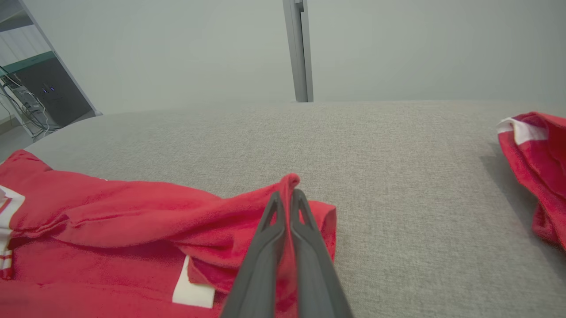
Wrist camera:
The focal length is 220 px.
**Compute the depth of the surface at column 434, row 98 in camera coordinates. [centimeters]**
55.3 cm

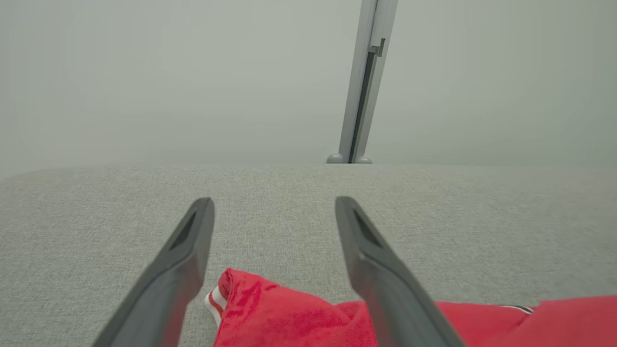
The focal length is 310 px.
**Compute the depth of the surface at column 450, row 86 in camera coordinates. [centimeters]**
70.5 cm

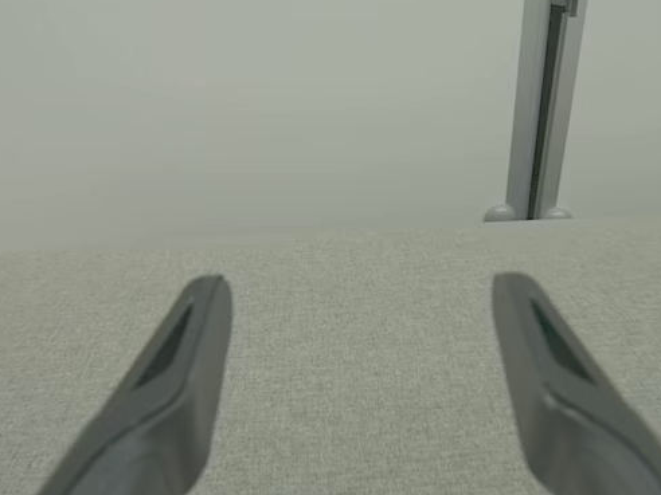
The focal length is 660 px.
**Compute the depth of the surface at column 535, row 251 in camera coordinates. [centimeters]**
44.1 cm

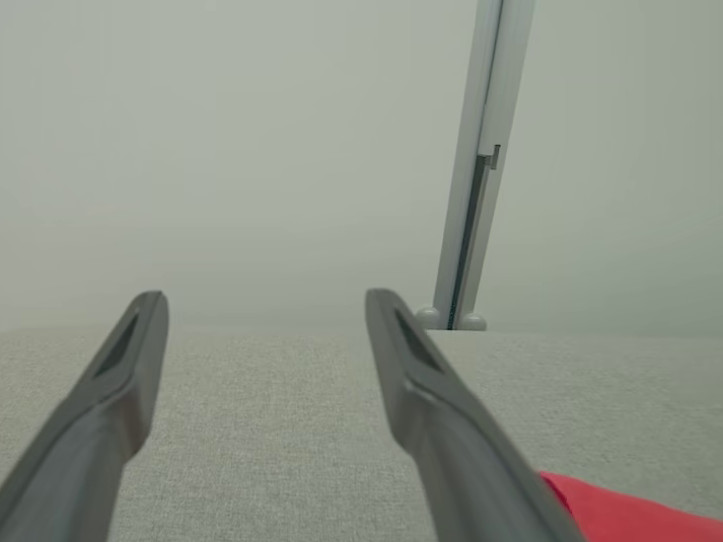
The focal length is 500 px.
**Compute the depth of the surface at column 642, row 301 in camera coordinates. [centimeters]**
84.4 cm

